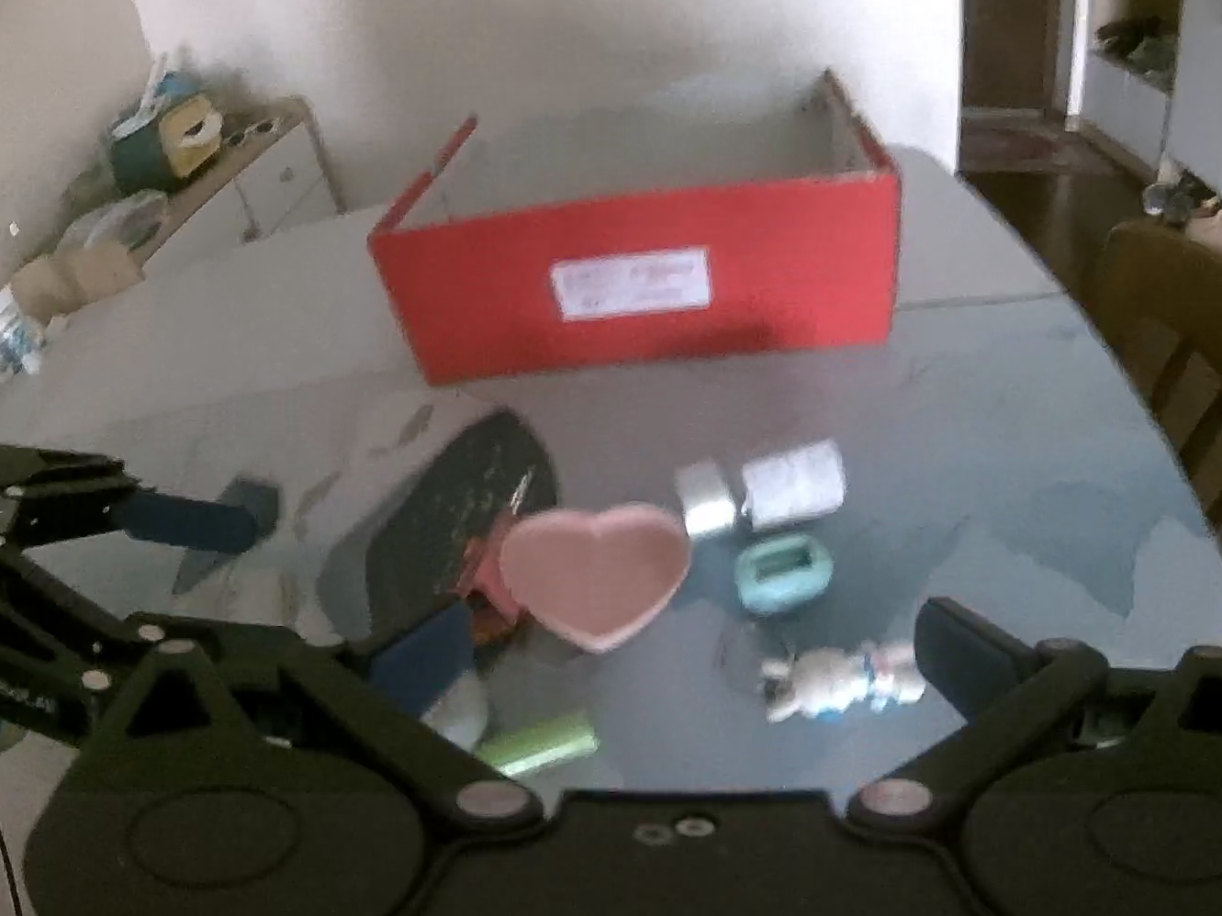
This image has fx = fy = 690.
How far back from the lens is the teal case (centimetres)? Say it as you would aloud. Twenty-five centimetres
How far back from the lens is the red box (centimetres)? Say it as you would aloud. Thirty-four centimetres
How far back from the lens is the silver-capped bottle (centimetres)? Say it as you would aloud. Twenty-six centimetres
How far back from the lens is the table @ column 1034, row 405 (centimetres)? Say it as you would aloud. Thirty-two centimetres
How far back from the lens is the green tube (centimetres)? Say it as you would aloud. Twenty-one centimetres
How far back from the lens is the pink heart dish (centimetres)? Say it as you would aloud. Twenty-five centimetres
